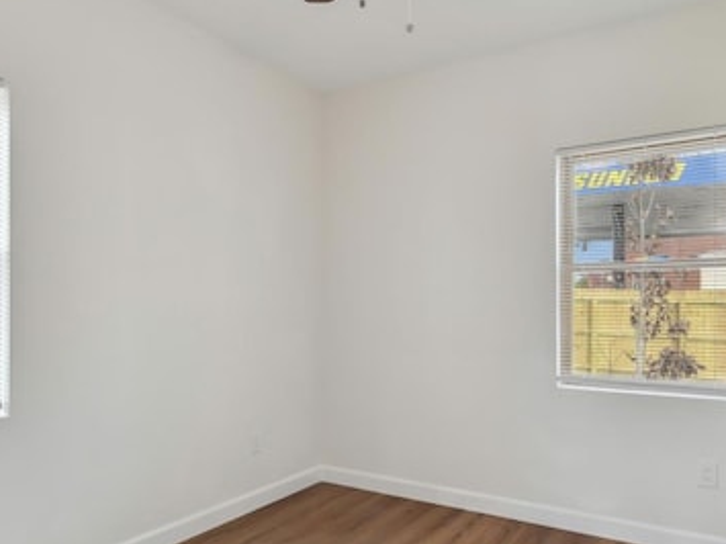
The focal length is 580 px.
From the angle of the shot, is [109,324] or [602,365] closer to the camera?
[109,324]

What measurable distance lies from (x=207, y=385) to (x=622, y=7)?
3.03m

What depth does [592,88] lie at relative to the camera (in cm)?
349

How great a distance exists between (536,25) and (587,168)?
0.84m

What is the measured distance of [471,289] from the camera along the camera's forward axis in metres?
3.76

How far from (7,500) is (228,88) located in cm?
253

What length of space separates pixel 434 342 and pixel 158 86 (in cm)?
226

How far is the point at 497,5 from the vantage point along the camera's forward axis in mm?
3227

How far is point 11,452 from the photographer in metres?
2.28

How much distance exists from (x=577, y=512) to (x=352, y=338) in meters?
1.81

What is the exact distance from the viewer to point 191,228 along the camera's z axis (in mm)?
3256

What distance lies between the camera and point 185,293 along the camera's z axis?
3.19 metres

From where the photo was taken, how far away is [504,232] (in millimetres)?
3666

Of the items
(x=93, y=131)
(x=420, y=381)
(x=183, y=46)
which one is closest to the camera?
(x=93, y=131)

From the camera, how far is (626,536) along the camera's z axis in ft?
10.5

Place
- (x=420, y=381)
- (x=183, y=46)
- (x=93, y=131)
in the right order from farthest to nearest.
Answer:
(x=420, y=381)
(x=183, y=46)
(x=93, y=131)

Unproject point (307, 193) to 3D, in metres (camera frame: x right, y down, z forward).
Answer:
(-0.41, -0.55, 4.26)

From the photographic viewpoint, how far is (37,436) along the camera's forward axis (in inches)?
94.0

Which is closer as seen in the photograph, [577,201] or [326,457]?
[577,201]

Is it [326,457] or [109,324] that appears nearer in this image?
[109,324]

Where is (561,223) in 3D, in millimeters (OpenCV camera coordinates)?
(1148, -264, 3543)

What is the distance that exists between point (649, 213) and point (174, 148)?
2.63 metres

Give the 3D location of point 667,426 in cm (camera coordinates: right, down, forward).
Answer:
(161, 83, 315)
